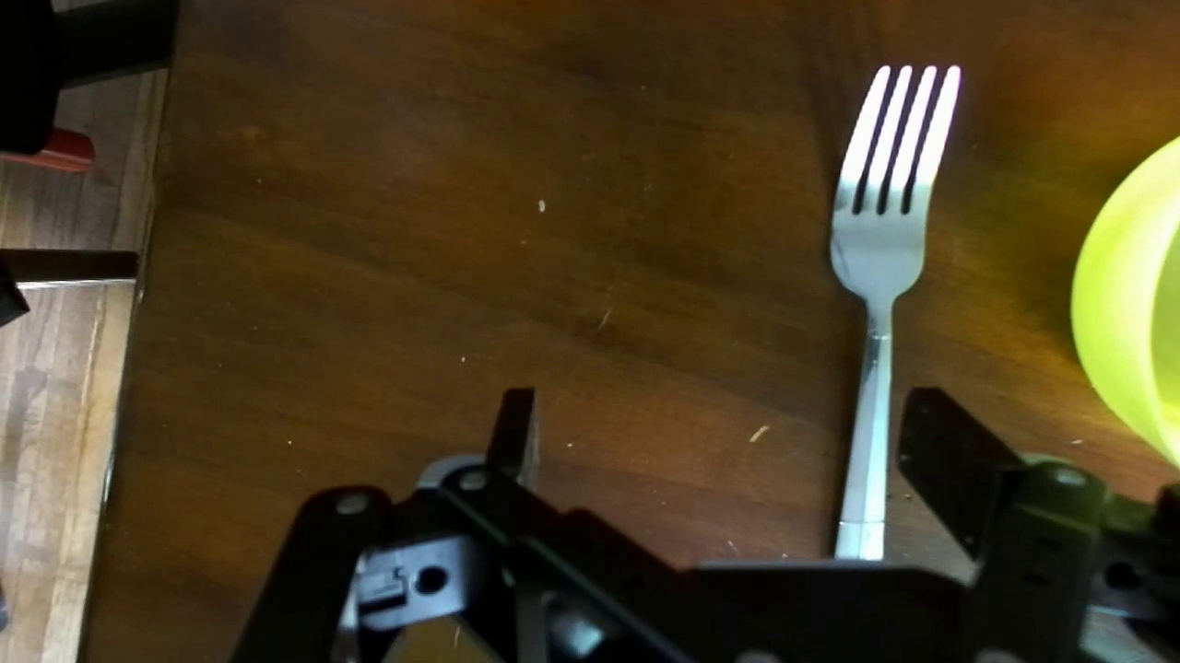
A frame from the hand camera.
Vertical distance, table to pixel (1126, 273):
3.5 cm
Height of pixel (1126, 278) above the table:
3.6 cm
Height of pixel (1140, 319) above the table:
4.4 cm
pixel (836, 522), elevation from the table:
0.0 cm
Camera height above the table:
20.8 cm
